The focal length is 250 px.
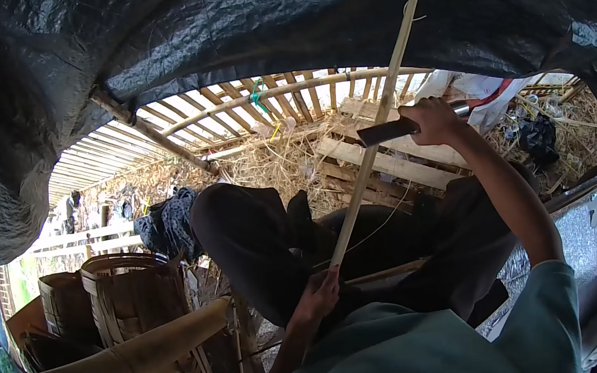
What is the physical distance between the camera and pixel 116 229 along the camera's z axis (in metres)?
1.612

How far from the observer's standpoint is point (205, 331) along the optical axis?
0.507m

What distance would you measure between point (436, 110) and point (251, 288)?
0.440m

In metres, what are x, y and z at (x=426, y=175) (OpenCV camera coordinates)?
(0.467, -0.039, 0.815)

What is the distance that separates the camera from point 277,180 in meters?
1.282

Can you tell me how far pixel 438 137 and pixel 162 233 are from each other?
1.428m

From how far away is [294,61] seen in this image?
0.728m

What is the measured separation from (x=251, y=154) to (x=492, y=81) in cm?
123.8

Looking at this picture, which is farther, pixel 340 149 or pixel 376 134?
pixel 340 149

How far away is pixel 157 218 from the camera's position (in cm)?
123.8

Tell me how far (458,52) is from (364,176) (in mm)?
623

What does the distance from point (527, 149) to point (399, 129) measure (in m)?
1.363

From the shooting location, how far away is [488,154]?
29.6 centimetres

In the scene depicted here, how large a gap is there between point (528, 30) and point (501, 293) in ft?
2.663

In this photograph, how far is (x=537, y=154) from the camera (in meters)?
0.955

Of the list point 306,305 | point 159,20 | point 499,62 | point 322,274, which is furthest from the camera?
point 499,62

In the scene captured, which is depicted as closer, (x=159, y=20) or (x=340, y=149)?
(x=159, y=20)

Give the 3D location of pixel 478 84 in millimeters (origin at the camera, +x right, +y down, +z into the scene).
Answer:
(743, -436, 765)

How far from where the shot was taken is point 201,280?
1.310 metres

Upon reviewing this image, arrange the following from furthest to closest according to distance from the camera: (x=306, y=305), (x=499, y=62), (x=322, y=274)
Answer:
(x=499, y=62) → (x=322, y=274) → (x=306, y=305)

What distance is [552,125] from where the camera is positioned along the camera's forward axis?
0.877 m

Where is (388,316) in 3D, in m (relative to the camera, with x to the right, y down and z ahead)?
(0.167, 0.254, 0.406)

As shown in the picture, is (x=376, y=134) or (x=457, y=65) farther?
(x=457, y=65)
